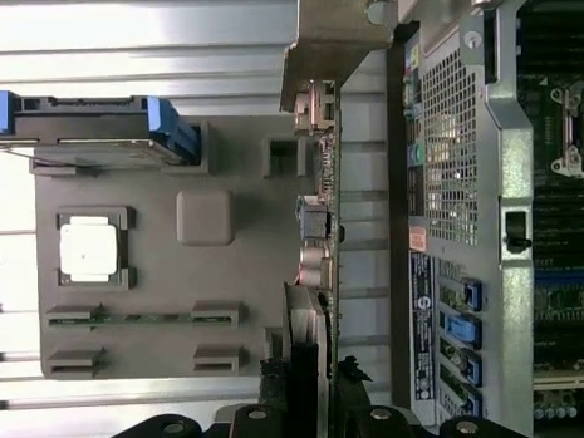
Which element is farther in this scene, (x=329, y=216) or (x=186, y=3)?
(x=186, y=3)

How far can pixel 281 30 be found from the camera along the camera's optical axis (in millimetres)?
395

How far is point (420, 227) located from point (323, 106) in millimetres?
237

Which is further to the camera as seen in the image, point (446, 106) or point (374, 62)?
point (374, 62)

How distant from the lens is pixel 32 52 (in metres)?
0.389

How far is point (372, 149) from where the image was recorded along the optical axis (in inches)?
15.81

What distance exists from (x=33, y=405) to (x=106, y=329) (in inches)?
3.67

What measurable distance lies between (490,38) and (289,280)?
22.7 centimetres

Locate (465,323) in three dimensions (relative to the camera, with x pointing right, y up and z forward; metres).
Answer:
(0.094, -0.057, 0.269)

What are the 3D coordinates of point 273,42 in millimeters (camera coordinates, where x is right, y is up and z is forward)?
(-15, 141, 395)

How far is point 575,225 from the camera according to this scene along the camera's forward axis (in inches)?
15.33

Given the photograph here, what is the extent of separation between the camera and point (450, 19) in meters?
0.306

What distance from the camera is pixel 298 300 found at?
152mm

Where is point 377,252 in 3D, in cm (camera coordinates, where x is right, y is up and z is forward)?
(7.0, -2.8, 40.4)

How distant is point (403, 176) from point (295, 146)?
0.291 ft

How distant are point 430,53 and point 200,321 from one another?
0.248 metres

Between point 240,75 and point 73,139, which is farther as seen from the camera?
point 240,75

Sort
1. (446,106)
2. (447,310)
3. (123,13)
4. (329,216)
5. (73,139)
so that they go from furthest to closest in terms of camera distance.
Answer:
1. (123,13)
2. (447,310)
3. (446,106)
4. (73,139)
5. (329,216)

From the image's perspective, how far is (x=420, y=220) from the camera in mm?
361

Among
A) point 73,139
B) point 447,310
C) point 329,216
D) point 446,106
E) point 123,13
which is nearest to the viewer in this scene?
point 329,216

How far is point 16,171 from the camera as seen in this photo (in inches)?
15.36

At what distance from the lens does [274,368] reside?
142mm

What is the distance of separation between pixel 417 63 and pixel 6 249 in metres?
0.348
